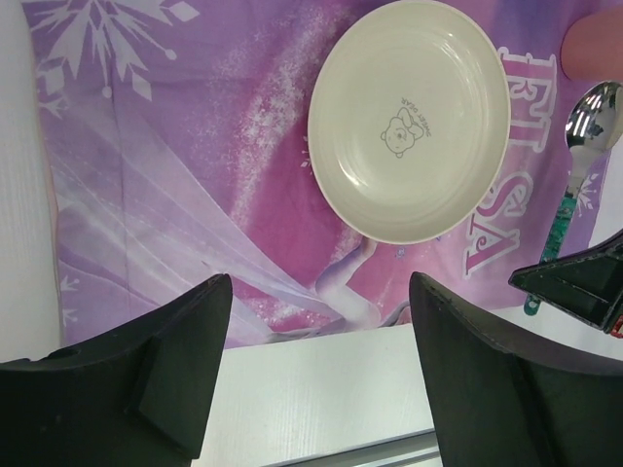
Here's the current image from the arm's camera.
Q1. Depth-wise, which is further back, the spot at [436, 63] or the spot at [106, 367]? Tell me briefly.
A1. It would be the spot at [436, 63].

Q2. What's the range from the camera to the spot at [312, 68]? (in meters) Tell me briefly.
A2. About 0.30 metres.

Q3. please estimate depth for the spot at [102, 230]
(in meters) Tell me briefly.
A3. That's 0.28 metres.

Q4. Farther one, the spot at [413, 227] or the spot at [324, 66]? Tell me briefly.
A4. I think the spot at [413, 227].

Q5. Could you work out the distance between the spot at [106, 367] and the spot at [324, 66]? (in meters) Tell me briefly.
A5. Just about 0.27 metres.

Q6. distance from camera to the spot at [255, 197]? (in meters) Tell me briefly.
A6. I'd say 0.31 metres.

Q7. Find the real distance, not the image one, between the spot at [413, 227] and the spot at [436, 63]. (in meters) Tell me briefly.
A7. roughly 0.15 metres

